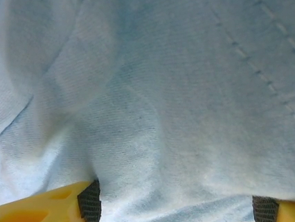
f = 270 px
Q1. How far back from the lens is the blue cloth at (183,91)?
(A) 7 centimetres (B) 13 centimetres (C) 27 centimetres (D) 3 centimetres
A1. A

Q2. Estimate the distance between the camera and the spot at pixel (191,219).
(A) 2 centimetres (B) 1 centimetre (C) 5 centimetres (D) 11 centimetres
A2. D

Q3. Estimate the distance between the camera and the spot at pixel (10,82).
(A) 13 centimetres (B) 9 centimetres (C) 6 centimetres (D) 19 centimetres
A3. B

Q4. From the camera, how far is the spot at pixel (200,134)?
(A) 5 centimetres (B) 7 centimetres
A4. B

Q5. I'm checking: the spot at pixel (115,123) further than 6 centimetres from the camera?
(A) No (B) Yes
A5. B

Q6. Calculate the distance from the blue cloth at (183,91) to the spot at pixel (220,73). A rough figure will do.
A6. 1 centimetre.

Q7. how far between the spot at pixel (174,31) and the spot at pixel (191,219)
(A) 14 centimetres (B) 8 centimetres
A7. B

